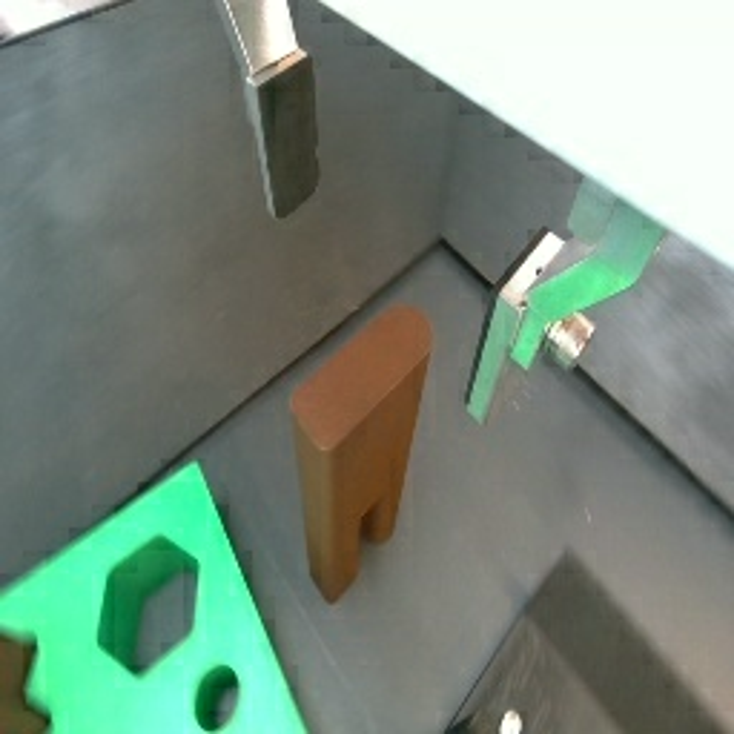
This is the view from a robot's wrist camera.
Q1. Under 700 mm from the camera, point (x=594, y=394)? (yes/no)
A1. yes

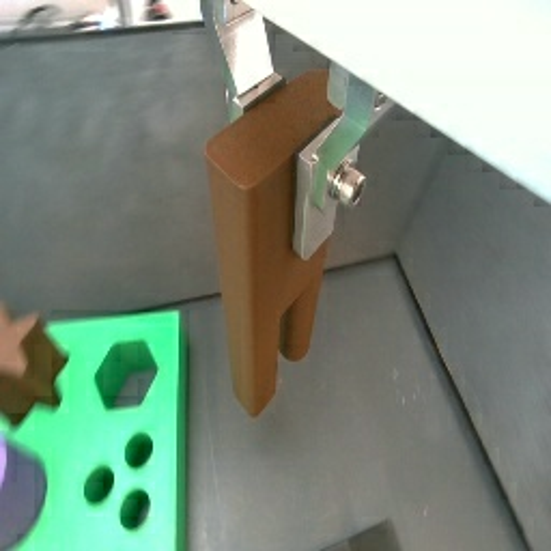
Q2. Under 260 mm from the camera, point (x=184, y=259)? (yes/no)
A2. no

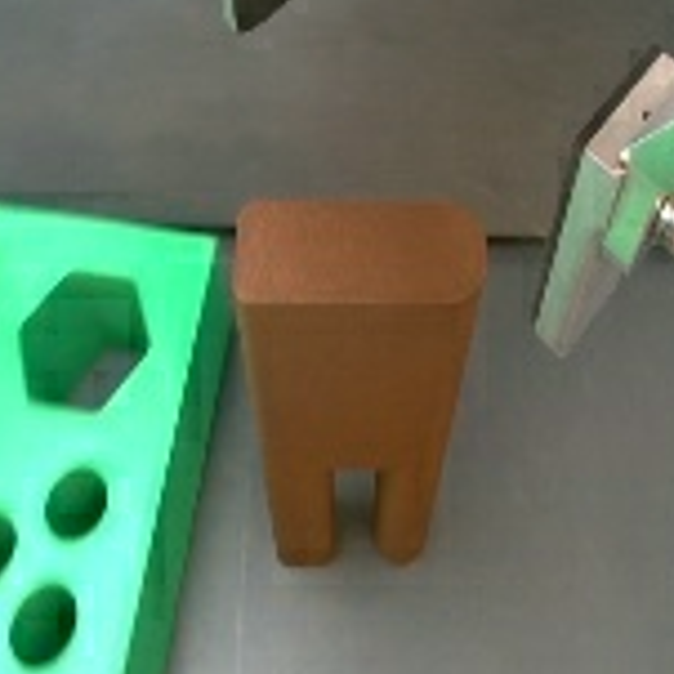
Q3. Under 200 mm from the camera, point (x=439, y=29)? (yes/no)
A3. no

